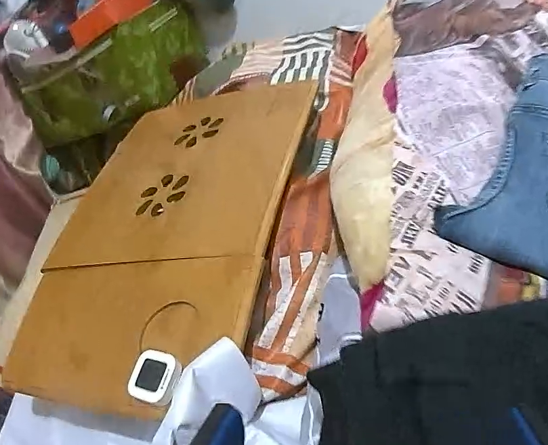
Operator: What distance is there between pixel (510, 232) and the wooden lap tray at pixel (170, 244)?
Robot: 331 mm
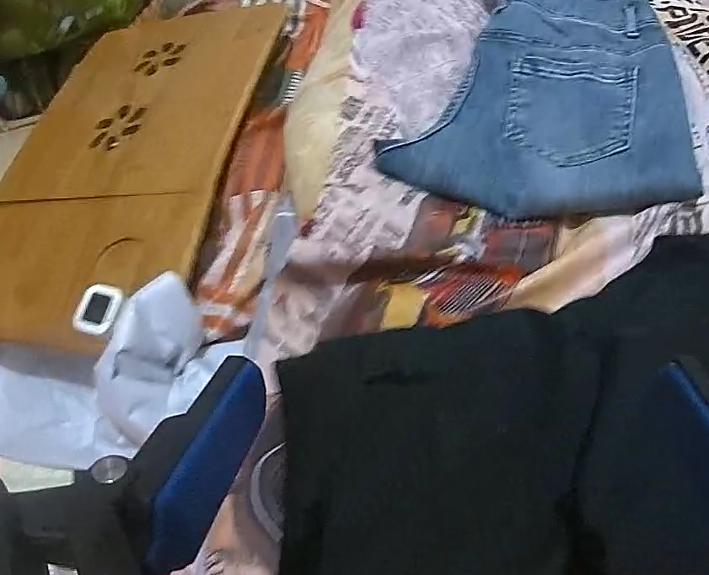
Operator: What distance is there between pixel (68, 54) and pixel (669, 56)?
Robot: 1559 mm
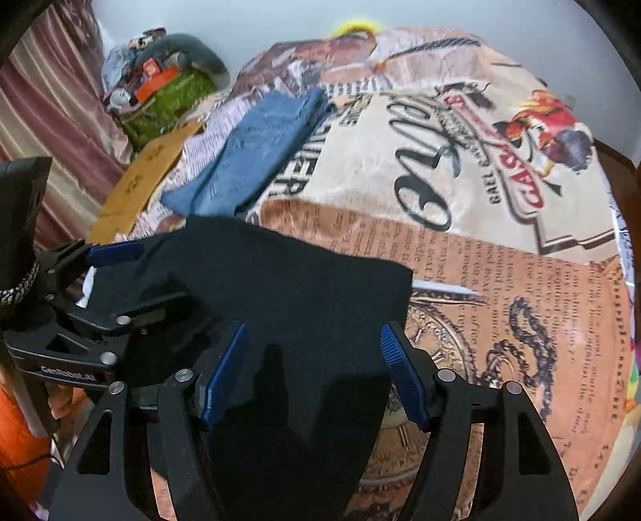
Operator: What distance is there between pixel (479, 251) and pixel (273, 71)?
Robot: 581 mm
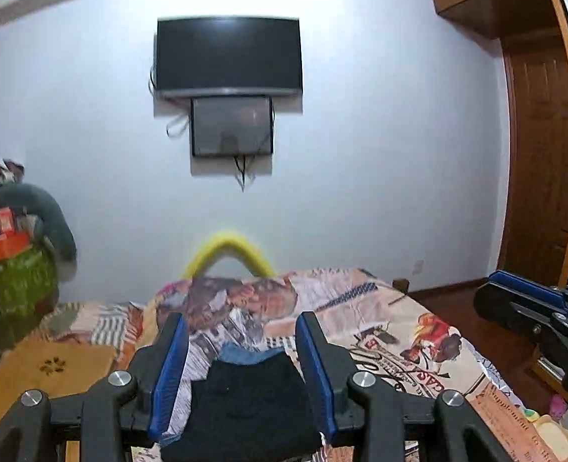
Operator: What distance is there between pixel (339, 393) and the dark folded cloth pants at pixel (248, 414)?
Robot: 488 mm
